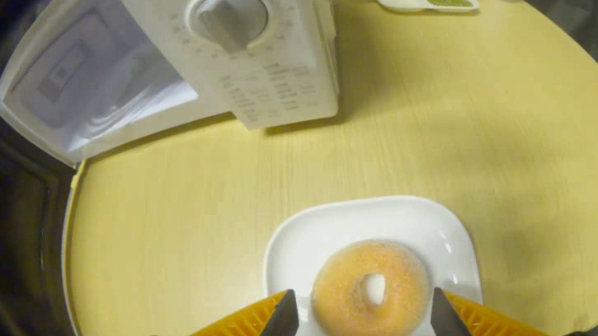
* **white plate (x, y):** (330,235)
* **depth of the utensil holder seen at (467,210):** Utensil holder not visible
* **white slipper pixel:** Not visible
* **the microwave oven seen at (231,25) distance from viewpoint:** 0.129m
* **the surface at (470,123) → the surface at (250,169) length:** 0.200m
